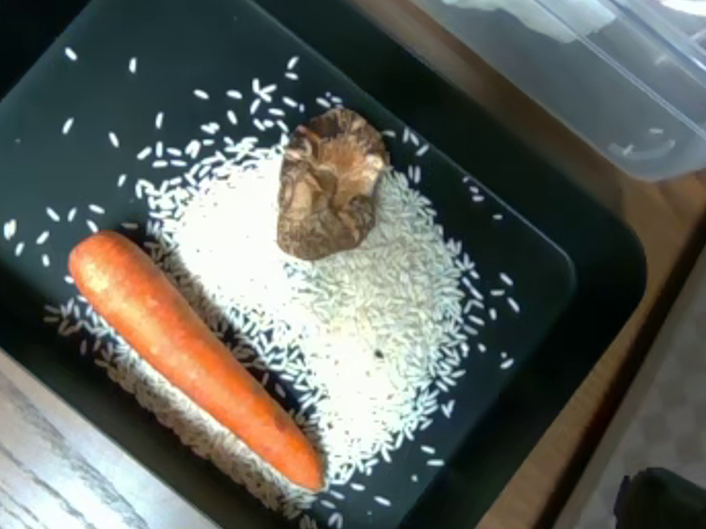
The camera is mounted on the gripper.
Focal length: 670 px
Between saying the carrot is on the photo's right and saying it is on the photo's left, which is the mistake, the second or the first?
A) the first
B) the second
A
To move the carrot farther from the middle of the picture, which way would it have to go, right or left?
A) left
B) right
A
